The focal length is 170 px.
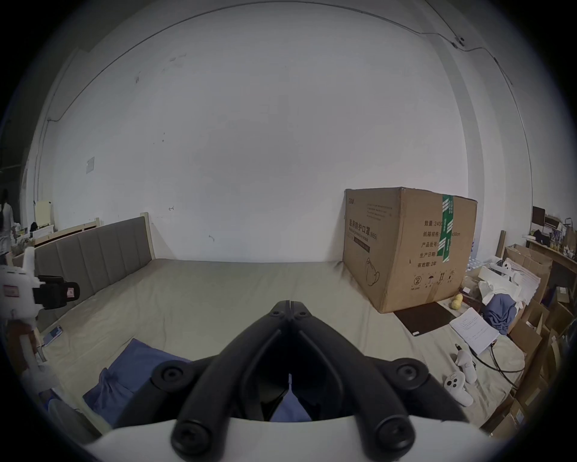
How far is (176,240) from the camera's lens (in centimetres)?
113.0

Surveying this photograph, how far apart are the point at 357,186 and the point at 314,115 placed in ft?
1.839

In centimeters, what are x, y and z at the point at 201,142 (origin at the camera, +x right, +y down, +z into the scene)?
(-60.1, -61.6, 99.2)

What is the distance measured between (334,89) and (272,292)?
136.4 centimetres

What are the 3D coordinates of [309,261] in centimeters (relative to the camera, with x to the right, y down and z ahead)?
(14.3, 20.6, 115.3)

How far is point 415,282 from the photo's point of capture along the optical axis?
1.784 ft

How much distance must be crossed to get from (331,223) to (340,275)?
0.367 meters

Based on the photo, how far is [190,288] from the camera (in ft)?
2.482

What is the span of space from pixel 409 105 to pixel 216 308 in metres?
1.872

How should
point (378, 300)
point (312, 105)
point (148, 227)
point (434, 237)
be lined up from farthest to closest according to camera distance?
1. point (148, 227)
2. point (312, 105)
3. point (378, 300)
4. point (434, 237)

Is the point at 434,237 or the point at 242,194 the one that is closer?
the point at 434,237

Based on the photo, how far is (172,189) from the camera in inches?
41.46

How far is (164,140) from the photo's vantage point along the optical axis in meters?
0.969

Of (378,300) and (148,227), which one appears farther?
(148,227)

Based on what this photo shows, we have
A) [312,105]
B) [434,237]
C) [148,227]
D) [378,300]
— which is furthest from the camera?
[148,227]

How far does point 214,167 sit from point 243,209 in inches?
13.91

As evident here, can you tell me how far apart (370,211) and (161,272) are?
1261 mm

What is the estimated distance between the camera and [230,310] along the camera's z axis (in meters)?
0.620

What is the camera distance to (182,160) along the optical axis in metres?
1.012

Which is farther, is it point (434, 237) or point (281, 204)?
point (281, 204)

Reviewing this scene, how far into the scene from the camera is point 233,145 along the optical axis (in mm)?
1005

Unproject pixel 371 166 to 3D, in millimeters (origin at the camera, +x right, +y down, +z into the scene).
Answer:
(578, -446, 1040)

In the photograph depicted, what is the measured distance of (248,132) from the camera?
0.989m
